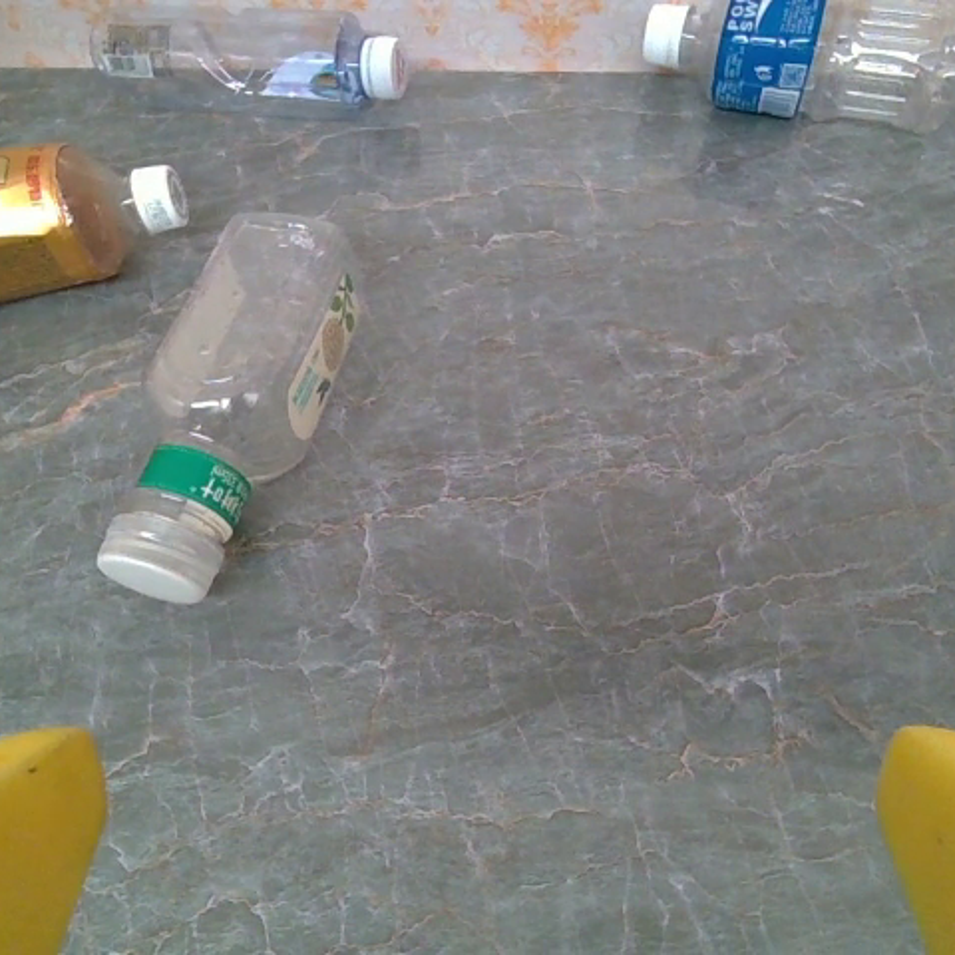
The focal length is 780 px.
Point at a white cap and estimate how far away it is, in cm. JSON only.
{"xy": [158, 193], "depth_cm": 36.9}
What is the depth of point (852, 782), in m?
0.250
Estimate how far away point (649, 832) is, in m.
0.247
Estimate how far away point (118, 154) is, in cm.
46.3
